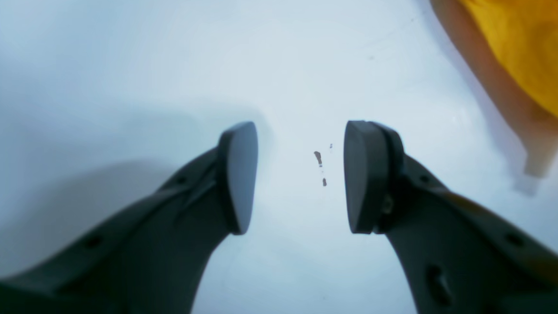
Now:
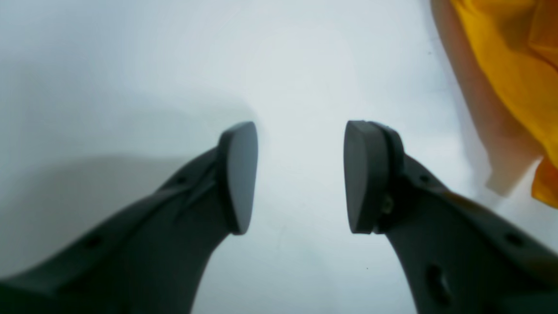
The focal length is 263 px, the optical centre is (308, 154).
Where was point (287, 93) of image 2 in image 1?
[218, 118]
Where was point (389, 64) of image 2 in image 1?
[329, 74]
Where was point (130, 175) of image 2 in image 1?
[53, 229]
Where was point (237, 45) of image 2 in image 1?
[155, 71]
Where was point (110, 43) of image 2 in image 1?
[12, 84]
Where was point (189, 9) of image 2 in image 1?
[96, 36]
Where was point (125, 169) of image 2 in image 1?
[46, 223]
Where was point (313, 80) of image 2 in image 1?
[246, 101]
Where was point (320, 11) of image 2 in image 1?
[246, 23]
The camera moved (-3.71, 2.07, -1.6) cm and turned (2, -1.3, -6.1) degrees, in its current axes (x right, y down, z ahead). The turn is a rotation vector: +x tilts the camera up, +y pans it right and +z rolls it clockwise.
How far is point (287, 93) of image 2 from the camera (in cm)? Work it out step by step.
In image 1: (218, 118)
Lens distortion: small
Corrected for the turn = (218, 118) rotated by (-2, 1.3, 6.1) degrees = (229, 119)
Shift in x = 229 − 287 = -58 px
Pixels from centre = 229 − 308 = -79 px
Depth = (focal length × move right − pixels from centre × move ahead) / shift = (263 × (-3.71) − (-79) × (-1.6)) / (-58) = (-975.73 − 126.4) / (-58) = -1102.13 / (-58) = 19.0 cm
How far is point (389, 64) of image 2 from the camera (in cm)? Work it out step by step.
In image 1: (329, 74)
Lens distortion: small
Corrected for the turn = (329, 74) rotated by (-2, 1.3, 6.1) degrees = (343, 87)
Shift in x = 343 − 389 = -46 px
Pixels from centre = 343 − 308 = 35 px
Depth = (focal length × move right − pixels from centre × move ahead) / shift = (263 × (-3.71) − 35 × (-1.6)) / (-46) = (-975.73 − (-56)) / (-46) = -919.73 / (-46) = 20.0 cm
